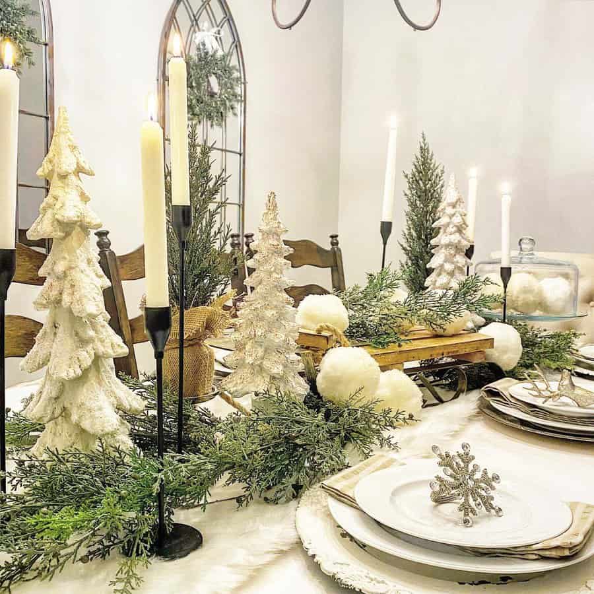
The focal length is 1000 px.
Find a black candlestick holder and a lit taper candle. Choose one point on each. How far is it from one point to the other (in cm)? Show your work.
Black candlestick holder: at (178, 532), depth ≈ 106.5 cm
Lit taper candle: at (154, 210), depth ≈ 102.2 cm
Difference across the image ≈ 34.0 cm
Depth difference = 106.5 − 102.2 = 4.3 cm
Distance = √(difference across the image² + depth difference²) = √(34.0² + 4.3²) = 34.3 cm
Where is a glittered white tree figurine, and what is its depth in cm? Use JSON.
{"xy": [74, 316], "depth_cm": 116.7}
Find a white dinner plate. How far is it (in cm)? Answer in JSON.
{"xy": [444, 519], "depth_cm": 106.1}
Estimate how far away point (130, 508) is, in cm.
101.1
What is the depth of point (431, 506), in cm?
109.2
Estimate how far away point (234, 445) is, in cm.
114.3
